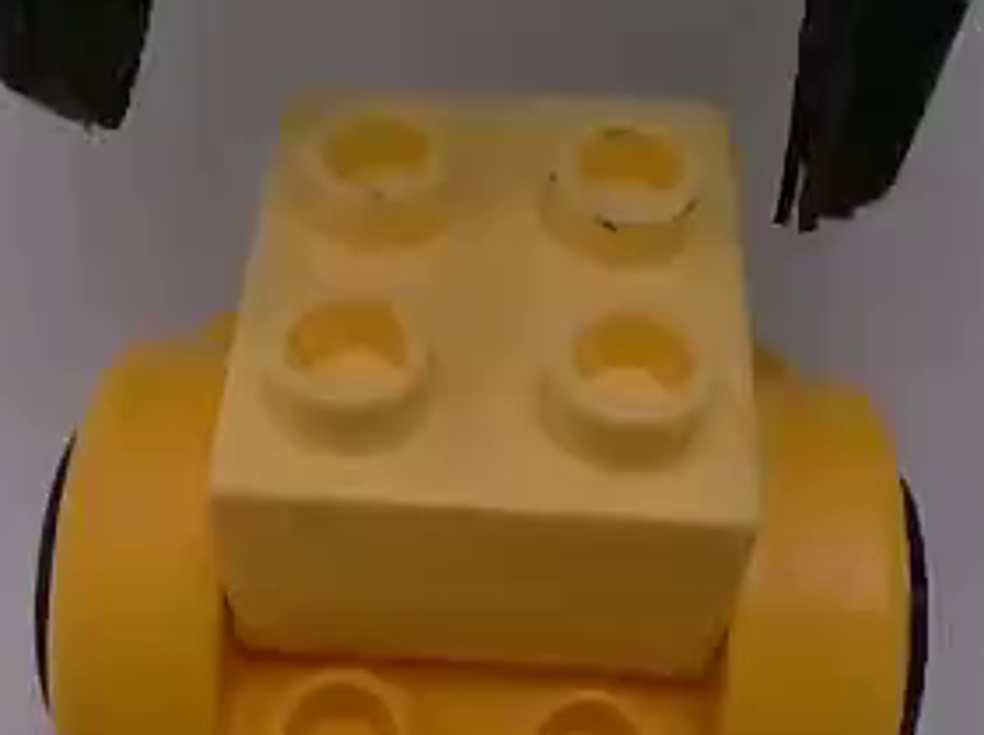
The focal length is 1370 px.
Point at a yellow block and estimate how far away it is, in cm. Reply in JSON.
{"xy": [488, 428], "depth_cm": 8.2}
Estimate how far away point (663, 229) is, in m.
0.09
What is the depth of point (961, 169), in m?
0.15
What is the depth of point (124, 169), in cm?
15.0
